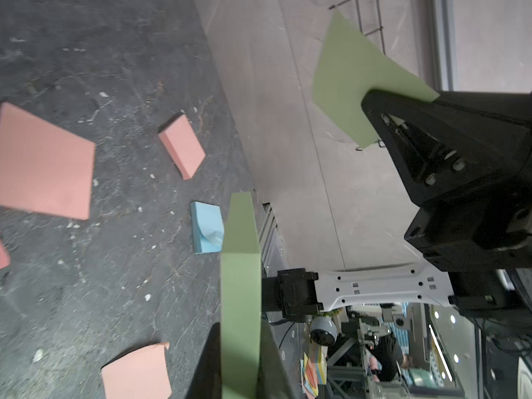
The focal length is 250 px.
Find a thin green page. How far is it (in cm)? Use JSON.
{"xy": [354, 69], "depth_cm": 15.4}
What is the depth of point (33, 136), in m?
0.211
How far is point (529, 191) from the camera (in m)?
0.119
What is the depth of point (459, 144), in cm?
12.6
